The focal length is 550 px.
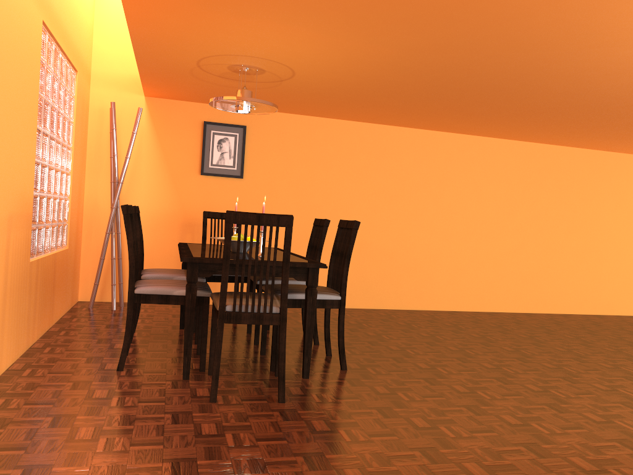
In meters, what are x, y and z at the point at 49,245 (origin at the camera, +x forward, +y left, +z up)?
(3.34, 1.63, -0.05)

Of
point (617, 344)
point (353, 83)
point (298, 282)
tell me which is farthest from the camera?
point (617, 344)

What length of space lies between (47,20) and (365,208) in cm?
299

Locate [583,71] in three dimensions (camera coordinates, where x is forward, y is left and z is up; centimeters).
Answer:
(305, -149, 92)

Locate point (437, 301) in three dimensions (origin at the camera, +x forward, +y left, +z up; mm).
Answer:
(5295, -1167, -618)

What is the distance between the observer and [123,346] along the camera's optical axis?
263 cm

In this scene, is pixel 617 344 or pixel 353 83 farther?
pixel 617 344

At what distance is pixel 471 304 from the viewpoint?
539 cm

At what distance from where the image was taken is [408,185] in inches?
203

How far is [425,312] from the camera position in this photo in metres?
5.12

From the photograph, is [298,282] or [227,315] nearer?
[227,315]

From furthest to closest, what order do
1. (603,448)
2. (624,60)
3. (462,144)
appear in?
(462,144) → (624,60) → (603,448)

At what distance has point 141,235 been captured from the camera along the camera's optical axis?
3434 millimetres

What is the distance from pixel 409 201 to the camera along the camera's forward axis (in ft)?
17.0

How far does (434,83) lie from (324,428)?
2.36 metres

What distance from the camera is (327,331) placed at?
125 inches

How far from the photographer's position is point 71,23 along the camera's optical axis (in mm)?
3527

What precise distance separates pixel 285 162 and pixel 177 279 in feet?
6.37

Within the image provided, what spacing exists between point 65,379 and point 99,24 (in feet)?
10.3

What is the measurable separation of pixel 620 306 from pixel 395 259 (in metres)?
2.64

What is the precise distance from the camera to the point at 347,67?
10.8 feet

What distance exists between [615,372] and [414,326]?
4.81 feet
